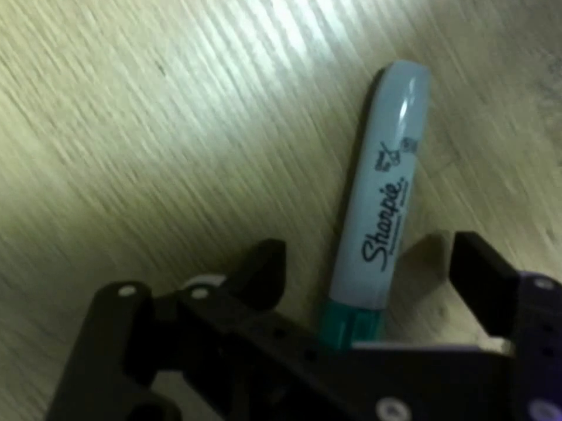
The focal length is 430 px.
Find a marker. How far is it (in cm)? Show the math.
Position in the image: (382, 183)
Edges: (349, 199), (406, 212)
Span in the image = sqrt((406 - 349)**2 + (212 - 199)**2) = 58 px
Actual span ~ 2.0 cm
Distance = focal length * actual span / span in the image = 430 * 2.0 / 58 = 14.8 cm
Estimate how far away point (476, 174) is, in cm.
16.8
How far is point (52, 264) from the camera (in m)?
0.136
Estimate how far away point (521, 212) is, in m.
0.175
